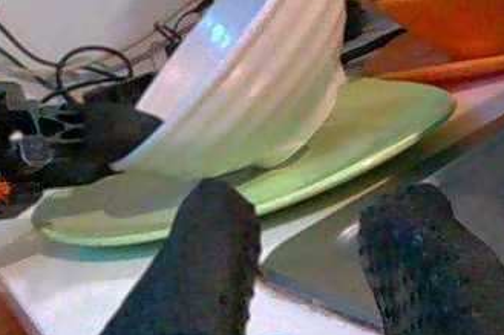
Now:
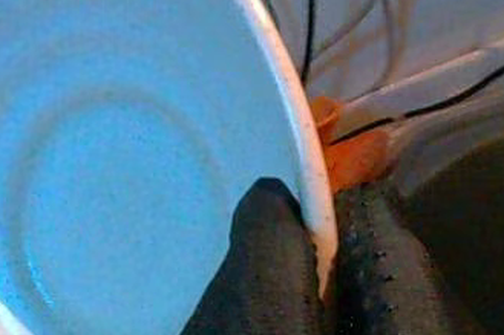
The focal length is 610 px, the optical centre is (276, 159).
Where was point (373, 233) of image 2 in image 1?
on the gripper
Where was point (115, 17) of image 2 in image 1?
out of view
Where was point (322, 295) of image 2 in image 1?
on the gripper
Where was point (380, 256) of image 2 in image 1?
on the gripper
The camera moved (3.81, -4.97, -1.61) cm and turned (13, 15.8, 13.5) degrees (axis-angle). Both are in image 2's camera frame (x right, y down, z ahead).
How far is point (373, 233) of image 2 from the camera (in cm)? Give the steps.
Match in image 1: it moves with the camera, so can't triangulate
Depth ≈ 7.8 cm
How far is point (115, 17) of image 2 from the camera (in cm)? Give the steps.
Match in image 1: out of view, so can't triangulate
Depth ≈ 13.5 cm
